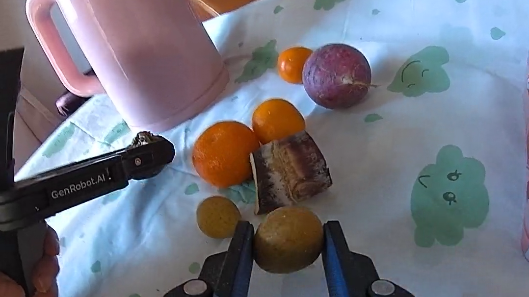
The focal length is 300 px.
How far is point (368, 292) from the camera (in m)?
0.074
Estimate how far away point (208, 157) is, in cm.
19.1
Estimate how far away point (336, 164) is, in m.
0.190
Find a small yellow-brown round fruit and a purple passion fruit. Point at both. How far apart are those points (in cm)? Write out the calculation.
Small yellow-brown round fruit: pixel (288, 246), depth ≈ 10.7 cm
Purple passion fruit: pixel (336, 76), depth ≈ 20.4 cm
Offset in the image plane ≈ 9.4 cm
Depth offset = 20.4 − 10.7 = 9.7 cm
Straight-line distance = √(offset in the image plane² + depth offset²) = √(9.4² + 9.7²) = 13.5 cm
